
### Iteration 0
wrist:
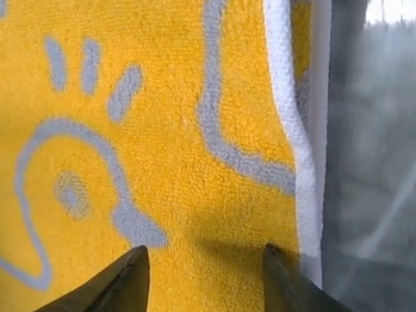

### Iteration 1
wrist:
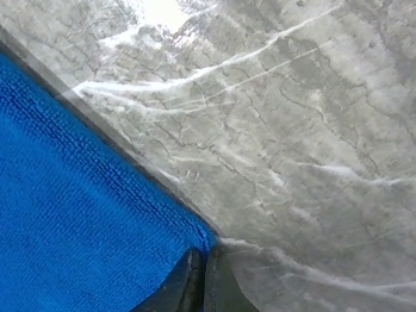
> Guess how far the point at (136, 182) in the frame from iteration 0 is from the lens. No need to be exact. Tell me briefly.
7 inches from the camera.
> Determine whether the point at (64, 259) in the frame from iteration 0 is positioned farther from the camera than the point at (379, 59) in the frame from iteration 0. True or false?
True
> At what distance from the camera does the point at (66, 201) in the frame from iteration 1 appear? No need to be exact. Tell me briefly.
Maybe 6 inches.
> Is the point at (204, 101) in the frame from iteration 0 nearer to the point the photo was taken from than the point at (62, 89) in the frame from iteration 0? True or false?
True
